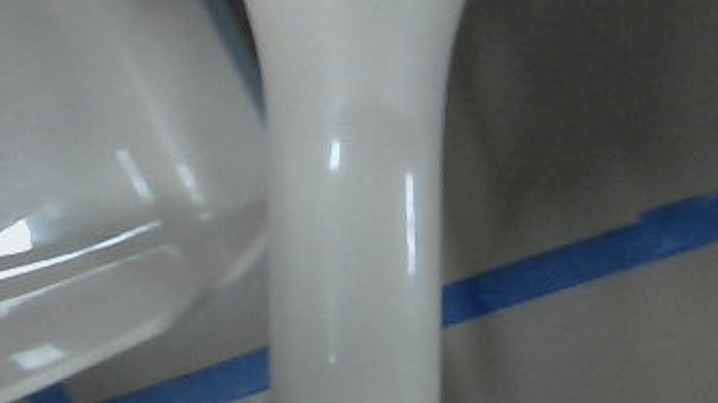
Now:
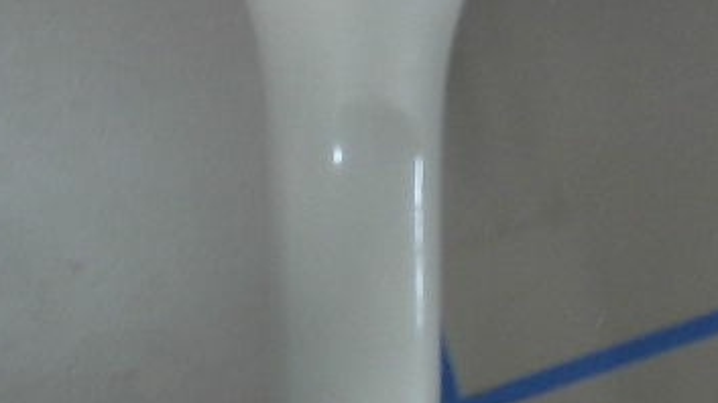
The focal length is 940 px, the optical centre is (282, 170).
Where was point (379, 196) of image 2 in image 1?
moved
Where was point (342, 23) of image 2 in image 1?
moved
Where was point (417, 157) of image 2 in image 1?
moved
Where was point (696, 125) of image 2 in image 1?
out of view
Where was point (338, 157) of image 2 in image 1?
moved
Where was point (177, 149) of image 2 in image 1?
out of view
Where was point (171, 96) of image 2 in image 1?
out of view
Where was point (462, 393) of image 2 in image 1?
out of view
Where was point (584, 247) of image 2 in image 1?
out of view
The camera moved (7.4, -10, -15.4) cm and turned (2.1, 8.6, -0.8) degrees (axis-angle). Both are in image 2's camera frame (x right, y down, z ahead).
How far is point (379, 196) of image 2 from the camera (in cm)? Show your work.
Match in image 1: it moved, so can't triangulate
Estimated depth ≈ 11.2 cm
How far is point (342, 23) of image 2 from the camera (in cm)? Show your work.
Match in image 1: it moved, so can't triangulate
Estimated depth ≈ 10.8 cm
